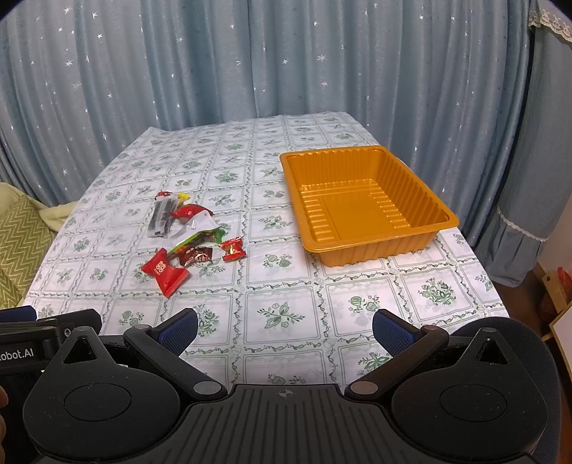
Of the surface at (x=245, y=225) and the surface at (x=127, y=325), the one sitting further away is the surface at (x=245, y=225).
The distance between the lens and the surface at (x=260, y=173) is 554 millimetres.
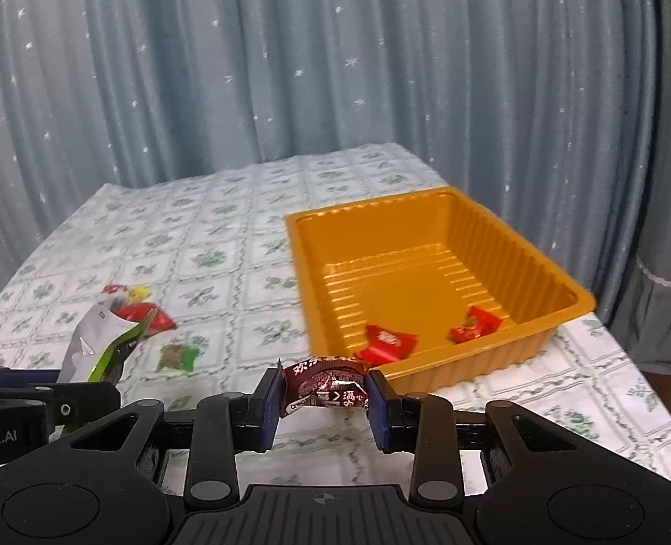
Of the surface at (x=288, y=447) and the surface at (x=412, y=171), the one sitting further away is the surface at (x=412, y=171).
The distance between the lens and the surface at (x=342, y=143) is 930 millimetres.
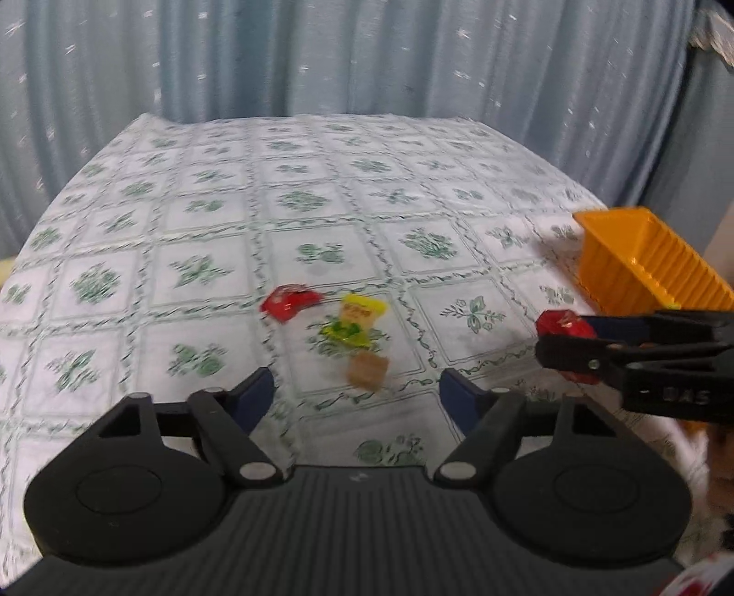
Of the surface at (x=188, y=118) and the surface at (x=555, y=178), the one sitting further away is the surface at (x=188, y=118).
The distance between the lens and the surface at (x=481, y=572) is 35 millimetres.
